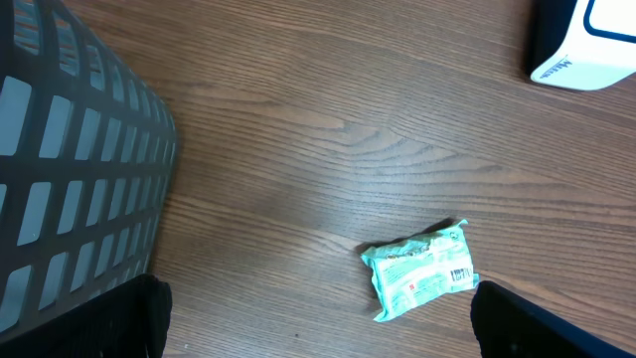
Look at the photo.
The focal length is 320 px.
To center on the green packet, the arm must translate right.
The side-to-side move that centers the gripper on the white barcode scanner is 25.5 cm right.
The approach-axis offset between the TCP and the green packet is 19.1 cm.
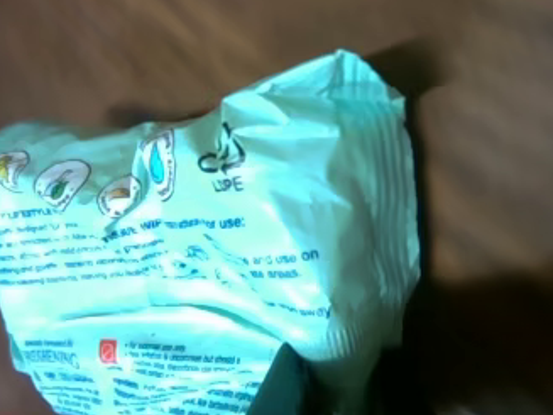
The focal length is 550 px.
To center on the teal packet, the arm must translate left.
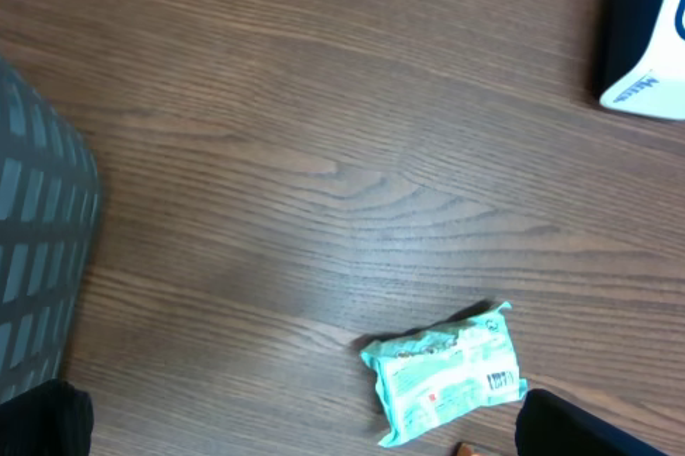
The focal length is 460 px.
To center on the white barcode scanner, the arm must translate right.
